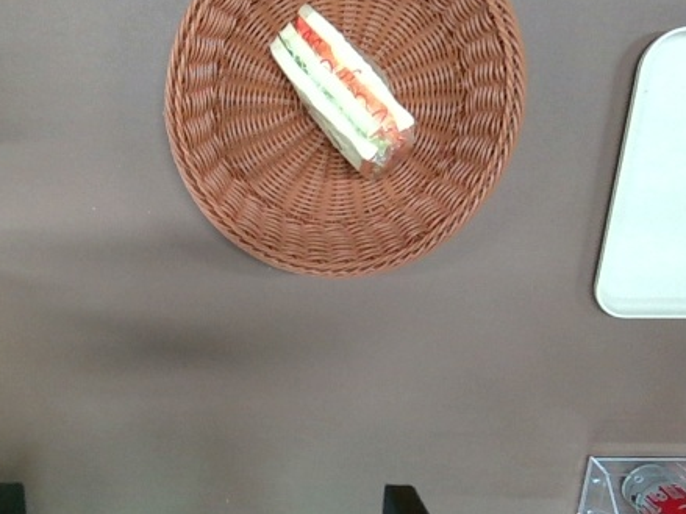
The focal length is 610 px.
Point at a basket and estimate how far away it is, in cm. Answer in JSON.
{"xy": [219, 152], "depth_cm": 54.7}
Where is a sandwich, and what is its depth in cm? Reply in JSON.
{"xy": [339, 86], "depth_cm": 45.4}
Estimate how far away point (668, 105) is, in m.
0.54
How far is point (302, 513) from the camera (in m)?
0.70
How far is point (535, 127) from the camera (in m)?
0.55
